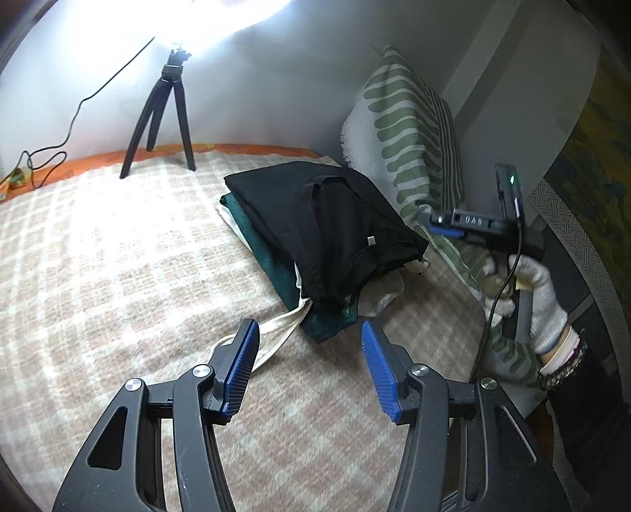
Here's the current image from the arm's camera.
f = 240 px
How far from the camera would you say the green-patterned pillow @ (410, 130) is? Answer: around 52.8 cm
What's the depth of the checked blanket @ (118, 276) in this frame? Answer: around 18.1 cm
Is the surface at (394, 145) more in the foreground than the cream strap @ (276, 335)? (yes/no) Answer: no
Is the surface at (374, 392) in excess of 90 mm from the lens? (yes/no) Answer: yes
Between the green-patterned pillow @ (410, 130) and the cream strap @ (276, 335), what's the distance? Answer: around 60.0 cm
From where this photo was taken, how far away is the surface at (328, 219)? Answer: around 24.1 cm
